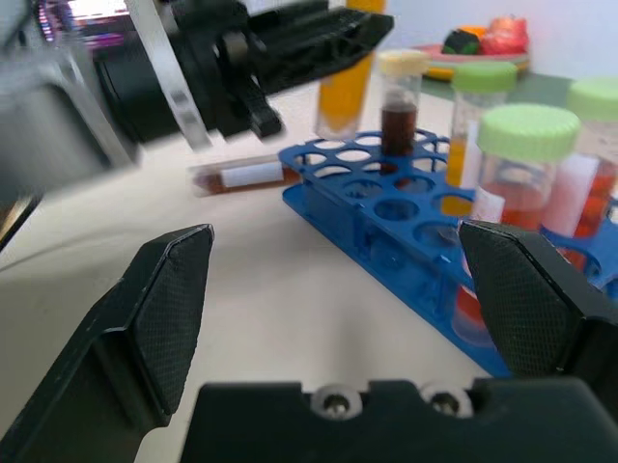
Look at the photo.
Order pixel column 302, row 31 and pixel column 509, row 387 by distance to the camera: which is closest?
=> pixel column 509, row 387
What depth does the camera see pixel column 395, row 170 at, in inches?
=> 11.6
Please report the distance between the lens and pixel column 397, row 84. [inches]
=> 10.7
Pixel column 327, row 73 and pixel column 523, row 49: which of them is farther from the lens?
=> pixel column 523, row 49
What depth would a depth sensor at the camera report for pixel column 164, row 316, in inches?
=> 2.7
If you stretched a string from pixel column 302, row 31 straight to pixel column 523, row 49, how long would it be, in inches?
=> 24.6
